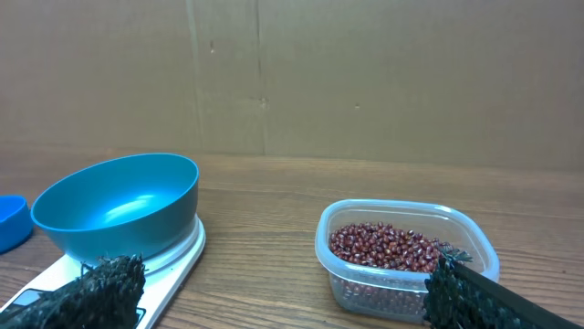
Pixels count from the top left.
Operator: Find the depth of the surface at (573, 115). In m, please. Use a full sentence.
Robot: The camera sees the surface at (573, 115) at a depth of 0.515 m.
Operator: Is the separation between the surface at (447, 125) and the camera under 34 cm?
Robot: No
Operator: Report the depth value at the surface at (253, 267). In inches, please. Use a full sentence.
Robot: The camera is separated from the surface at (253, 267) by 13.9 in.
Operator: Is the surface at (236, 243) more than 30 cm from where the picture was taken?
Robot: Yes
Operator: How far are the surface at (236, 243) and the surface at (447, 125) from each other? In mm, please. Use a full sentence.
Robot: A straight line from the surface at (236, 243) to the surface at (447, 125) would be 445 mm long.
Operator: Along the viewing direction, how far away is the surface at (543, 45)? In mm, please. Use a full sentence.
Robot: The estimated depth of the surface at (543, 45) from the camera is 485 mm.
